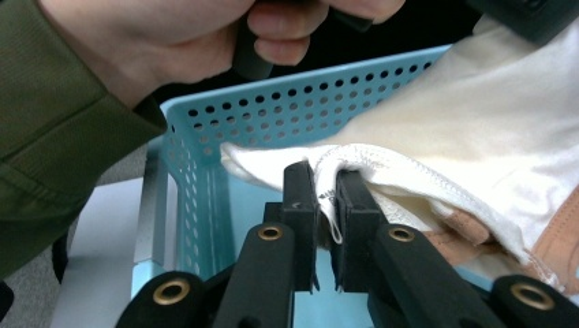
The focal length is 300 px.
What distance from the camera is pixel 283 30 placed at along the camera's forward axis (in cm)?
13.6

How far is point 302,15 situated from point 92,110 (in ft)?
0.340

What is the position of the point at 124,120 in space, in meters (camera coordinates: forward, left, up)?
(0.144, 0.080, 0.021)

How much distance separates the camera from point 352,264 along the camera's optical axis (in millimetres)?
77

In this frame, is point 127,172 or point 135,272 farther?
point 127,172

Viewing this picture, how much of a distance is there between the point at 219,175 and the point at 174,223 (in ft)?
0.204

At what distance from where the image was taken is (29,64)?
117mm

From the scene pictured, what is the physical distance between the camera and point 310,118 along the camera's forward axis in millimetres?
297

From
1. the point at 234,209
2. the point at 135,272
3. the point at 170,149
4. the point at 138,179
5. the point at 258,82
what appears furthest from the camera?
the point at 138,179

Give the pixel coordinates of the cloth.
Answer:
(411,179)

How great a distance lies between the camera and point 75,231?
27.9 centimetres

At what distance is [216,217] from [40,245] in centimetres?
13.3

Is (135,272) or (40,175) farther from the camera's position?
(135,272)

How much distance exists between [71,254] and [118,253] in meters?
0.044

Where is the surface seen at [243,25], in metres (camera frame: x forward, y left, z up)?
(0.145, 0.022, 0.068)

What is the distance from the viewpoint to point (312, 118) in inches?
11.65

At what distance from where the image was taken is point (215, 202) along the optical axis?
282 millimetres

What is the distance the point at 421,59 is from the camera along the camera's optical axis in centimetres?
27.7
